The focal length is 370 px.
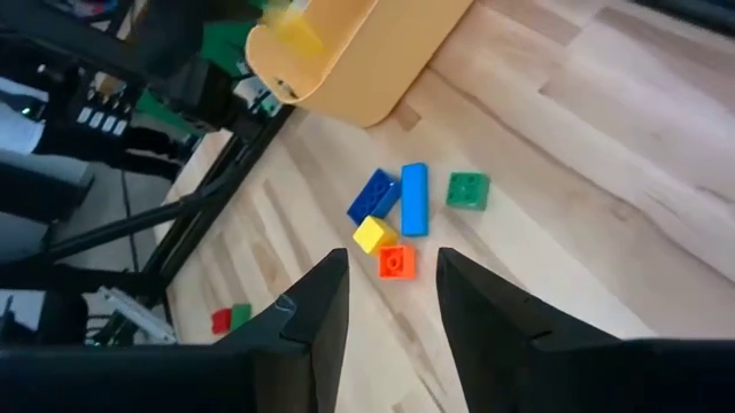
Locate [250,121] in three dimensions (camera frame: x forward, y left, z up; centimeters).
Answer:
(55.9, 17.2, 12.5)

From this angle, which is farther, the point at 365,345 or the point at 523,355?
the point at 365,345

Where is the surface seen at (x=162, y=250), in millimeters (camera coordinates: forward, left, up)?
(690, 378, -87)

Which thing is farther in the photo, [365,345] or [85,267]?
[85,267]

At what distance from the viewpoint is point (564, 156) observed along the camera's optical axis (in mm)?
316

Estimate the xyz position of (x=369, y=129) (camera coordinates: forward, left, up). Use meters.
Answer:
(0.465, -0.004, 0.093)

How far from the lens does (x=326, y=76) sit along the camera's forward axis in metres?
0.348

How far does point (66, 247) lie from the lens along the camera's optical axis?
0.533 m

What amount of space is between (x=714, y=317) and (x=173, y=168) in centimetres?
248.3

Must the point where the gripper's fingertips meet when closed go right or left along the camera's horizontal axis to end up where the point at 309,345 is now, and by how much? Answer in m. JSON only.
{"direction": "left", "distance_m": 0.019}

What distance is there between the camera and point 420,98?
0.425 meters

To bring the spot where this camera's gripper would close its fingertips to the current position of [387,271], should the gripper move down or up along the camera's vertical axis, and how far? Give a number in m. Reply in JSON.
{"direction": "down", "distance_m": 0.050}

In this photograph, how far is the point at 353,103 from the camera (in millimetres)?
398

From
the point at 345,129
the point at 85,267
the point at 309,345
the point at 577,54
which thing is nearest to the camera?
the point at 309,345

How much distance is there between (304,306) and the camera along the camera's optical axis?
7.0cm

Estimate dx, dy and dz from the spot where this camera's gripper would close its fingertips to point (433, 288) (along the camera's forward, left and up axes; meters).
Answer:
(0.254, -0.055, -0.064)

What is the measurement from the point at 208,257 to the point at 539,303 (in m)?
0.636

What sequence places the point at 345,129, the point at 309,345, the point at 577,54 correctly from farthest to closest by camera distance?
the point at 345,129
the point at 577,54
the point at 309,345

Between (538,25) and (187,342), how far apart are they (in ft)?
2.159

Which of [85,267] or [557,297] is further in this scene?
[85,267]

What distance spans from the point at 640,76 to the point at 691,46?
35 mm

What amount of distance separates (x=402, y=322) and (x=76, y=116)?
172.5cm

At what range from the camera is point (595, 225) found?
291 millimetres

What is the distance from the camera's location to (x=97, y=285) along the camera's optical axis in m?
0.606

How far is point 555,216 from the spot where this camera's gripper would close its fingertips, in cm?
24.9

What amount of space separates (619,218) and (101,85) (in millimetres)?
1759

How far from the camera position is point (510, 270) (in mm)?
323
